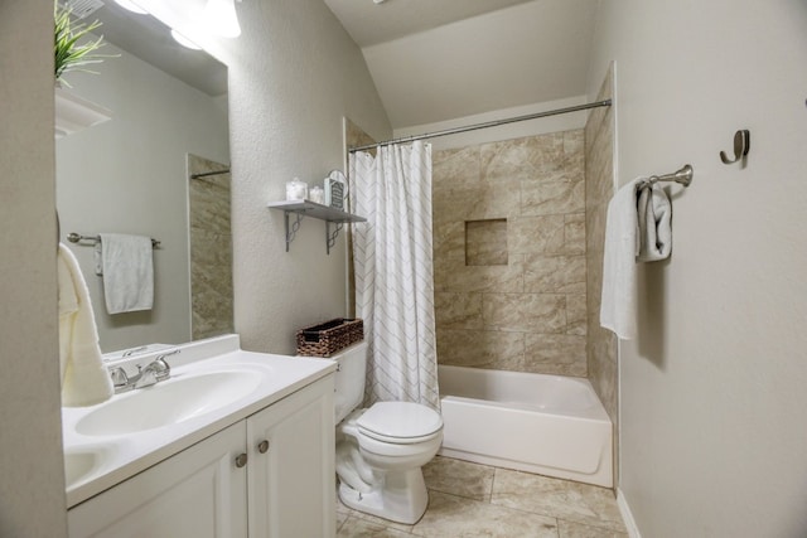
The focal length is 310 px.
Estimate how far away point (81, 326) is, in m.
0.526
